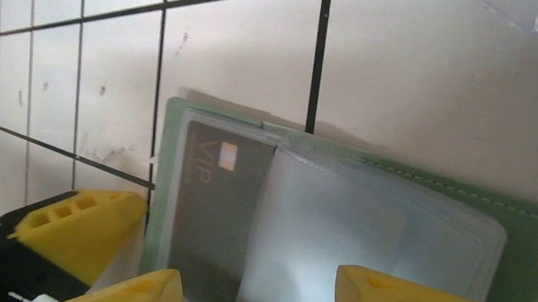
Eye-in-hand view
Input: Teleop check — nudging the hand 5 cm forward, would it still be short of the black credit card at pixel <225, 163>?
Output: yes
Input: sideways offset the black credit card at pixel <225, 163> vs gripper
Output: left: 1.3 cm
